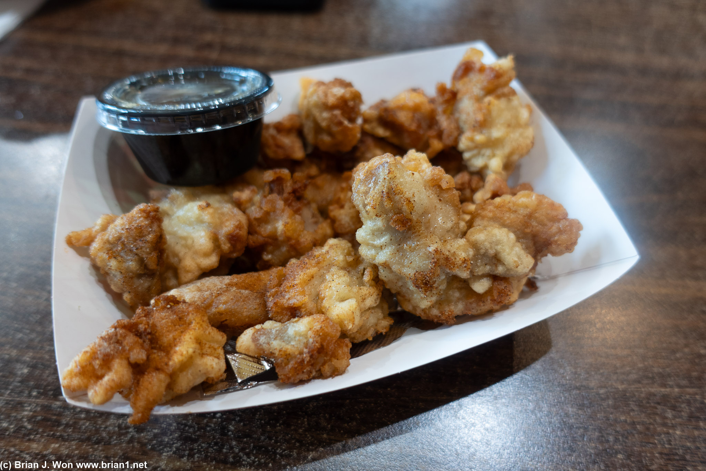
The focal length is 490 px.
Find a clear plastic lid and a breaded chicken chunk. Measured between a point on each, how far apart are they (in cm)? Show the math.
Clear plastic lid: pixel (186, 100), depth ≈ 17.3 cm
Breaded chicken chunk: pixel (442, 240), depth ≈ 15.3 cm
Difference across the image ≈ 10.0 cm
Depth difference = 17.3 − 15.3 = 2.0 cm
Straight-line distance = √(difference across the image² + depth difference²) = √(10.0² + 2.0²) = 10.2 cm
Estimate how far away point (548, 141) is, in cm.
20.6
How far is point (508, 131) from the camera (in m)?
0.189
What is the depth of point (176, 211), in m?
0.173
